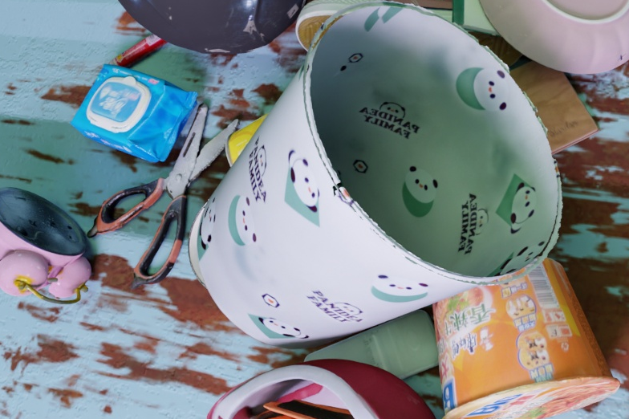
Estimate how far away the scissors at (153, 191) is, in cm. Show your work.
Edges: (234, 120), (153, 283)
Actual size parallel to the image plane: about 20.9 cm
Size in pixels = sqrt((234 - 153)^2 + (283 - 120)^2) = 182 px
Focal length: about 740 px
Depth = focal length * actual size / size in pixels = 740 * 20.9 / 182 = 85.0 cm
